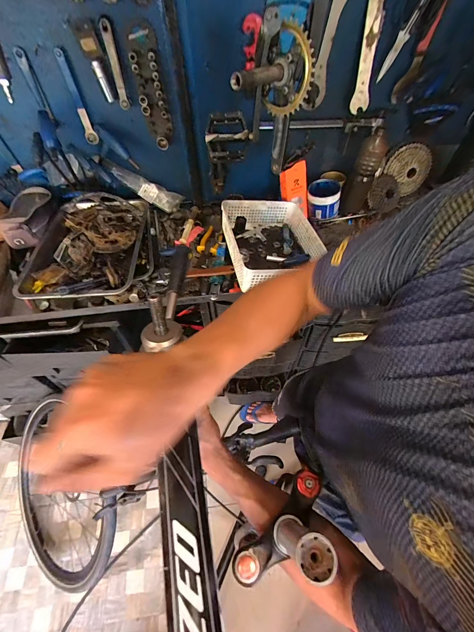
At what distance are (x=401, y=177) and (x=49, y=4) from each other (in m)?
1.027

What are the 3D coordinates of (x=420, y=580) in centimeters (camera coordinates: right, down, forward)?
(13.7, 19.7, 20.6)

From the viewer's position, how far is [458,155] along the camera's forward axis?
37.78 inches

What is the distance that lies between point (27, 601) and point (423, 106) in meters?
2.158

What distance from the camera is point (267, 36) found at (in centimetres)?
48.8

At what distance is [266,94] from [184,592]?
0.760m

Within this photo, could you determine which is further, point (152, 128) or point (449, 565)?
point (152, 128)

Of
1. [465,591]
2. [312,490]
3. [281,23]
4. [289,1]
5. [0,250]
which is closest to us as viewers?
[465,591]

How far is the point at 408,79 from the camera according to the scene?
757 mm

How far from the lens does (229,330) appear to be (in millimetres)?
286

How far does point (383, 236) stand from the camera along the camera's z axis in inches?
10.97

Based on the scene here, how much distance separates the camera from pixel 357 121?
32.37 inches

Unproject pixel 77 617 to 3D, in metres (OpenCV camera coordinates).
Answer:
(-0.586, 1.106, 1.016)

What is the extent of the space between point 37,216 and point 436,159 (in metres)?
1.283

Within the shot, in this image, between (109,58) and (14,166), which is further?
(14,166)

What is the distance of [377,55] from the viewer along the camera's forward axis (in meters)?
0.715

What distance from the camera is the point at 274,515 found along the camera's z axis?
37.6 centimetres

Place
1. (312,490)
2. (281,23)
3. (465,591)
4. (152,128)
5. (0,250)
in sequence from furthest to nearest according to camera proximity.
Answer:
(0,250) → (152,128) → (281,23) → (312,490) → (465,591)

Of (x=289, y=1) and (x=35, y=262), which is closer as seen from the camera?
(x=289, y=1)

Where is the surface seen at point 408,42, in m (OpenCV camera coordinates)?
(0.438, -0.696, 0.705)

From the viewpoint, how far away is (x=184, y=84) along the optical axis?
2.500 feet

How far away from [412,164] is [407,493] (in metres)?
1.058

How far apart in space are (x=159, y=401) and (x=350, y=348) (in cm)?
108.0
